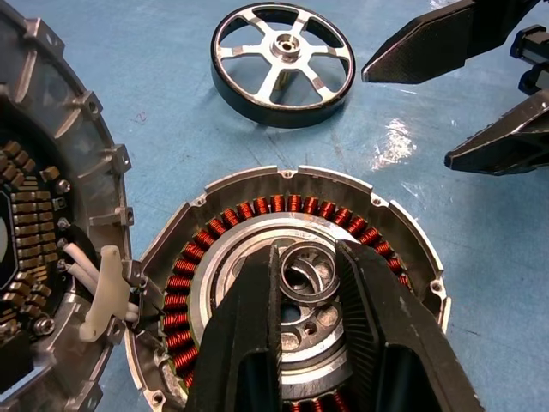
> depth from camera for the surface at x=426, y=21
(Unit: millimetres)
139
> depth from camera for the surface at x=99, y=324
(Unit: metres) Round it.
0.08
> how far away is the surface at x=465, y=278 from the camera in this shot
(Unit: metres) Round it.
0.15
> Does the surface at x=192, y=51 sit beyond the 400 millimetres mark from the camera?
No.
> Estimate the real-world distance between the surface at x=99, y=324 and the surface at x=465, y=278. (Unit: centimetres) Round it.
14
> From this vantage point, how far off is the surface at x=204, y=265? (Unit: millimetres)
117
